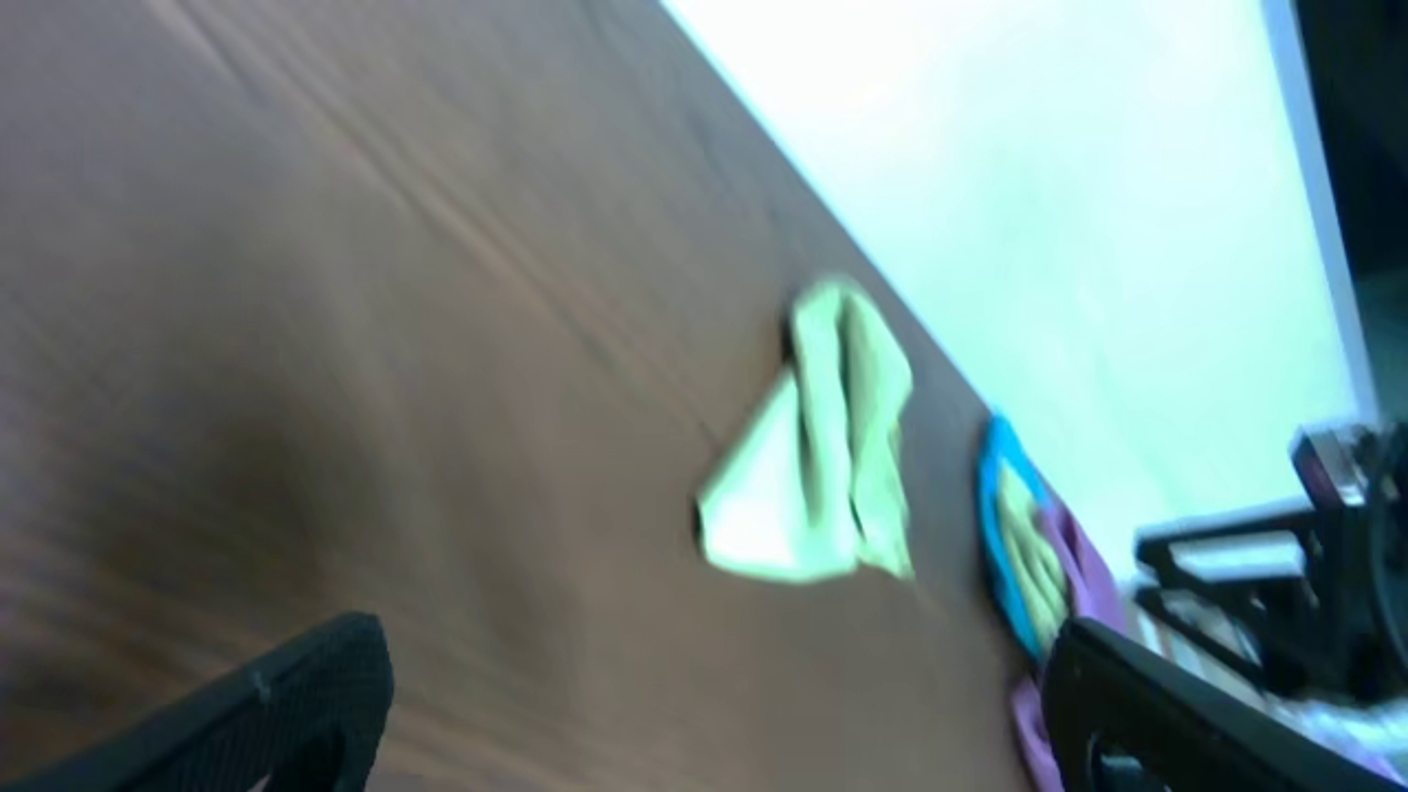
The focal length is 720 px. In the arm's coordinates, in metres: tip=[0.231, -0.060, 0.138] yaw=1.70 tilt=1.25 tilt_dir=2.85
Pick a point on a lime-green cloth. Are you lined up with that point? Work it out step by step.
Lime-green cloth: pixel (804, 513)
Spot straight below the gripper: (227, 743)
Offset right in the picture ≈ 0.263 m
Offset up in the picture ≈ 0.155 m
Picture right, in the arm's axes = (cos(yaw), sin(yaw)) = (cos(1.70), sin(1.70)) = (-0.129, 0.992)
Picture up, in the arm's axes = (-sin(yaw), cos(yaw)) = (-0.992, -0.129)
Move = offset right × picture right + offset up × picture up = 0.263 × (-0.129, 0.992) + 0.155 × (-0.992, -0.129) = (-0.188, 0.241) m
New position = tip + move = (0.231, -0.060) + (-0.188, 0.241) = (0.043, 0.181) m
Distance to move = √((-0.188)² + 0.241²) = 0.306 m
Lined up (within 0.02 m)? 0.306 ≥ 0.02, so no
